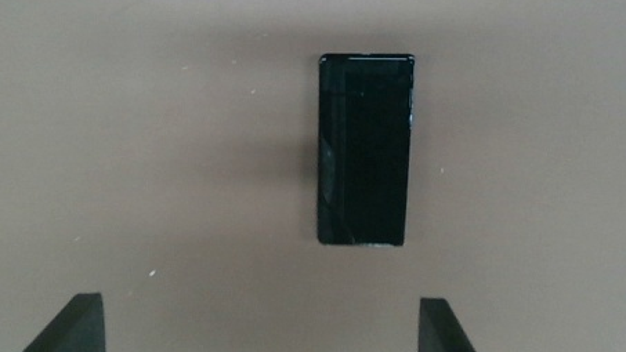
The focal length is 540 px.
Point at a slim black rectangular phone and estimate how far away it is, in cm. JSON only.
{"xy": [364, 86], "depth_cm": 40.1}
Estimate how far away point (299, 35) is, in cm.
40.4
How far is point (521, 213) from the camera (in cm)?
44.2
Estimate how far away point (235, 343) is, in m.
0.477
